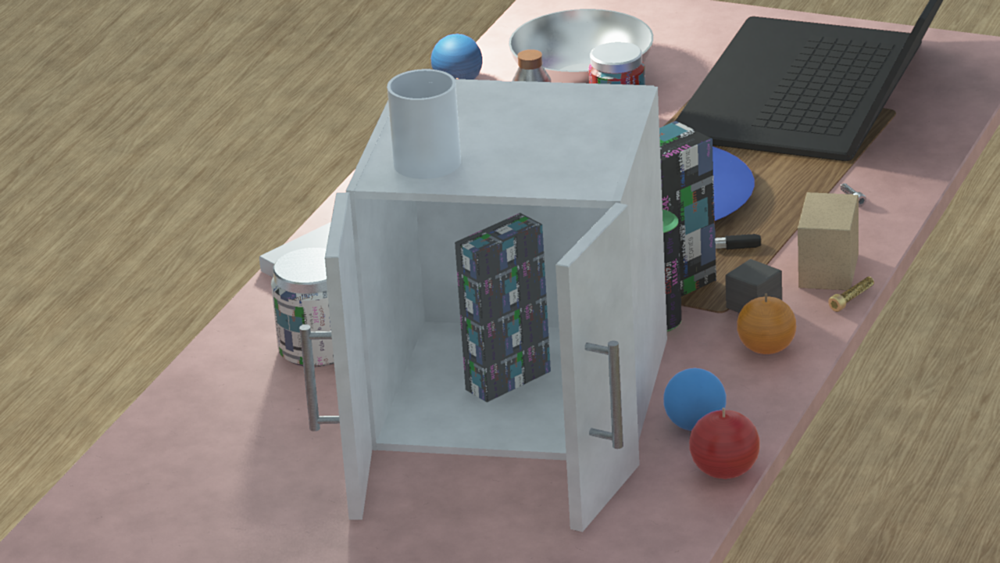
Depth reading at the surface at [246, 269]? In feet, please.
18.5
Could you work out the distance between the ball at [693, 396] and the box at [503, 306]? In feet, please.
0.8
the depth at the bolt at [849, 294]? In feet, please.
12.5
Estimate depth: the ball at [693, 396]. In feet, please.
11.7
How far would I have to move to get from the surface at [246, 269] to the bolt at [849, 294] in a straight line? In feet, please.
6.6
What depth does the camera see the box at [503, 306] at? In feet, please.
11.9
